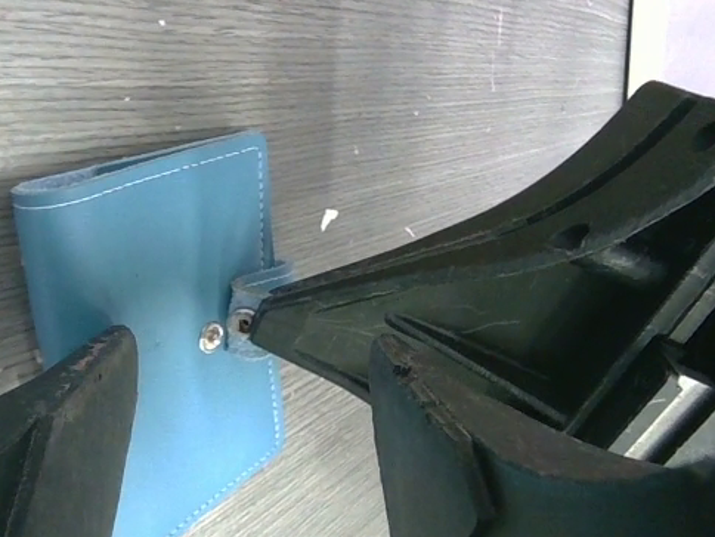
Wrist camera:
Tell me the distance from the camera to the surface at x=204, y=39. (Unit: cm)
About 16.2 centimeters.
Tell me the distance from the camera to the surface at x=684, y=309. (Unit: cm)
About 14.9 centimeters.
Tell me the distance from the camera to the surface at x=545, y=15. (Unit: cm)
About 36.7 centimeters.
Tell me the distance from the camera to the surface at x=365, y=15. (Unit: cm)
About 22.2 centimeters.
